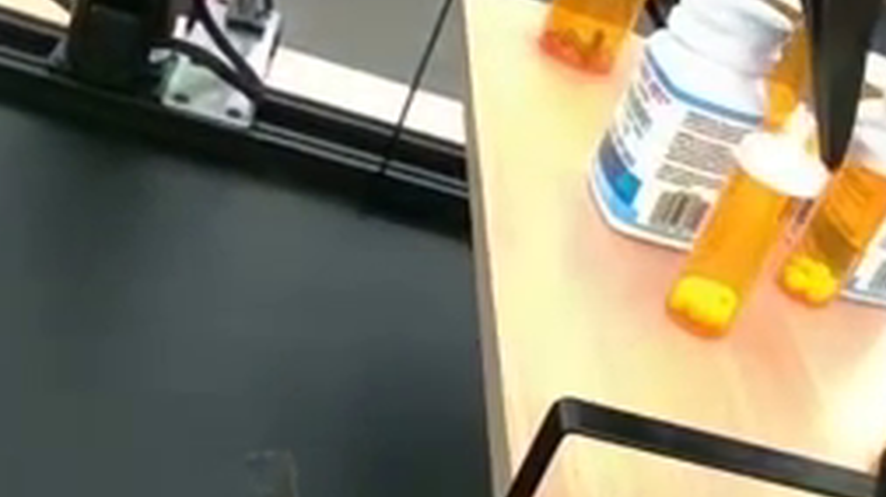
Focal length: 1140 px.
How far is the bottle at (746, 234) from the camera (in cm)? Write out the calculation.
True span: about 6.9 cm
Opposite edges: (697, 333), (797, 133)
Apparent span = sqrt((797 - 697)^2 + (333 - 133)^2) = 224 px
Distance from the camera = focal length * true span / apparent span = 1140 * 6.9 / 224 = 35.1 cm
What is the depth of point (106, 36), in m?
0.616
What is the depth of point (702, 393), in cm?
33.3
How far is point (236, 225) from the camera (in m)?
0.589
